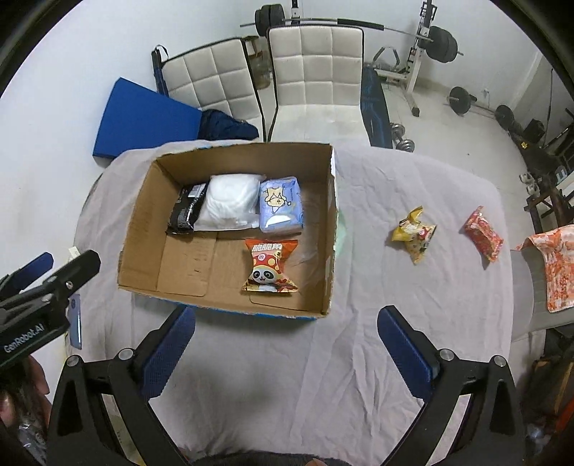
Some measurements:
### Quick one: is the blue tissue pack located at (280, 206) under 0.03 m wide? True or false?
false

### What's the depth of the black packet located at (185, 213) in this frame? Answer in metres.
0.378

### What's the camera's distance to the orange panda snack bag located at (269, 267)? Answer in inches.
12.2

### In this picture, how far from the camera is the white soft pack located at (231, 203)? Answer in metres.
0.352

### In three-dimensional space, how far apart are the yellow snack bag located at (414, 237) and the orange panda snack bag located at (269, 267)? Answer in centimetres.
24.4

